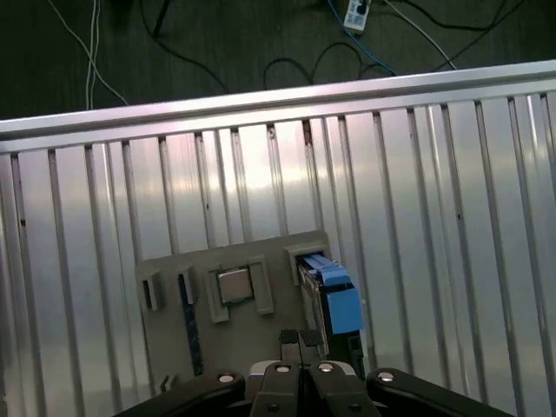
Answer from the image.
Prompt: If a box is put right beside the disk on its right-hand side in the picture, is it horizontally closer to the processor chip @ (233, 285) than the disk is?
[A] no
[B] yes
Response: A

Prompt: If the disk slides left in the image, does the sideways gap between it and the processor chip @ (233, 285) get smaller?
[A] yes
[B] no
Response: A

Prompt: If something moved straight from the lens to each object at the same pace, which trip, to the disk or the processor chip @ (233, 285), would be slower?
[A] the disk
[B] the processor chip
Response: B

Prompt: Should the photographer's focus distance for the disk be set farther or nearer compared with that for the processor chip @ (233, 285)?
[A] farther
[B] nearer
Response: B

